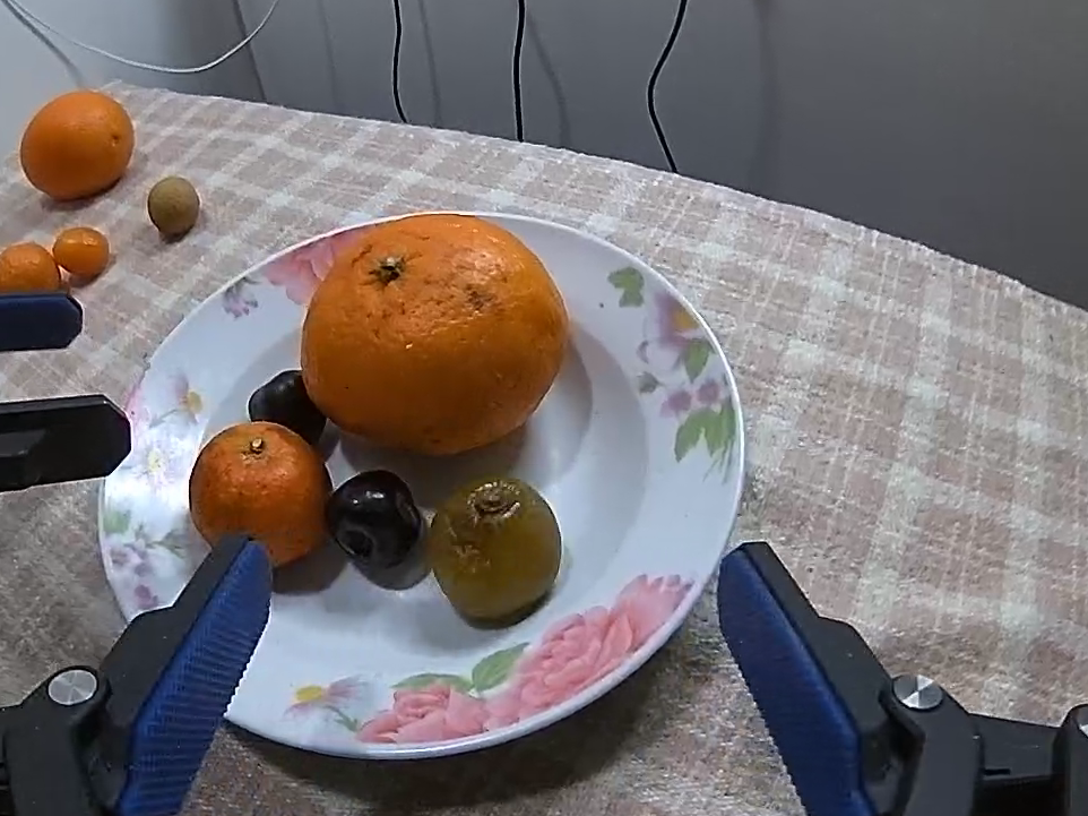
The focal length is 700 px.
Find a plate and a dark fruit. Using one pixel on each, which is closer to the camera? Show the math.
Plate: at (631, 443), depth ≈ 19.0 cm
Dark fruit: at (493, 540), depth ≈ 15.6 cm
Compare the depths: 15.6 < 19.0
Answer: dark fruit
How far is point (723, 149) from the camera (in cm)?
46.9
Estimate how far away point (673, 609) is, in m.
0.14
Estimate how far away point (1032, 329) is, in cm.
22.1
